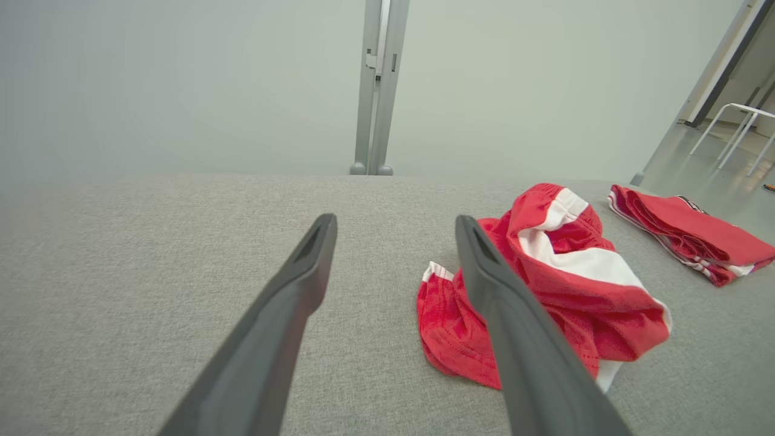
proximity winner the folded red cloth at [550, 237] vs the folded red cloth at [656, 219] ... folded red cloth at [550, 237]
